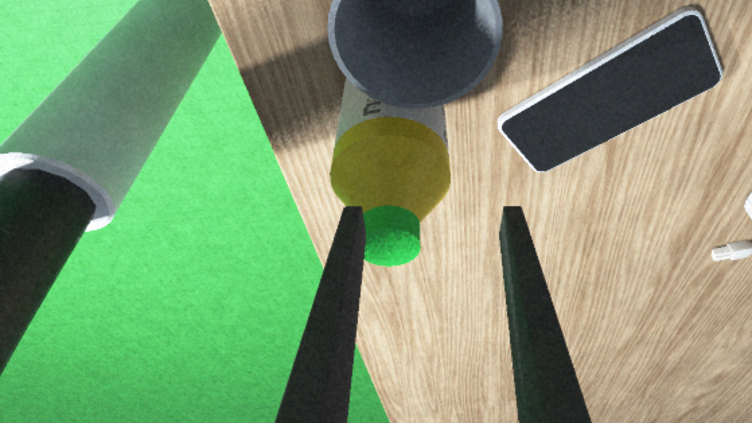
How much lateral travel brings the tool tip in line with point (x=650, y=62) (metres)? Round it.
right 0.14 metres
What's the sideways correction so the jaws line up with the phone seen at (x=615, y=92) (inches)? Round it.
right 5 inches
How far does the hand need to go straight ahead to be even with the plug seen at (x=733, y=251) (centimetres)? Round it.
19 centimetres
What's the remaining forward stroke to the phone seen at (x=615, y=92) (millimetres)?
184 millimetres
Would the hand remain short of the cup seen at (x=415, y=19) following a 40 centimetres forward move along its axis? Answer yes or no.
no
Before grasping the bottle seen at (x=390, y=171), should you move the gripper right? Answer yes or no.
no
